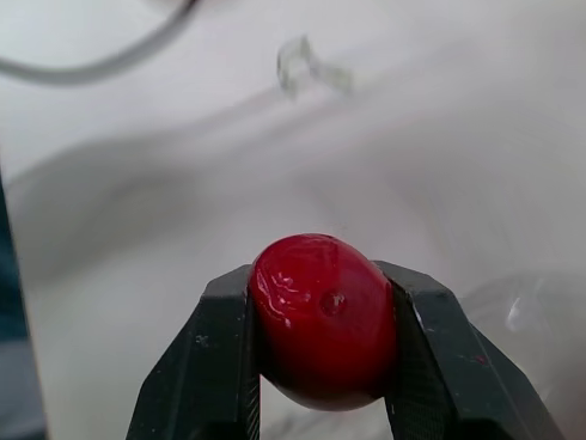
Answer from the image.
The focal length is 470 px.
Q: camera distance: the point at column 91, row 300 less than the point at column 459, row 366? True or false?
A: False.
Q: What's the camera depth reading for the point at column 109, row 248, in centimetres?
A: Roughly 25.3 cm.
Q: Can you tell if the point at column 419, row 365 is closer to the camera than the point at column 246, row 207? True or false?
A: True.
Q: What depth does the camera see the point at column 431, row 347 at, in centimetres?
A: The point at column 431, row 347 sits about 6.4 cm away.
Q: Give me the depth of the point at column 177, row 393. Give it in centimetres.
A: The camera is 6.0 cm from the point at column 177, row 393.
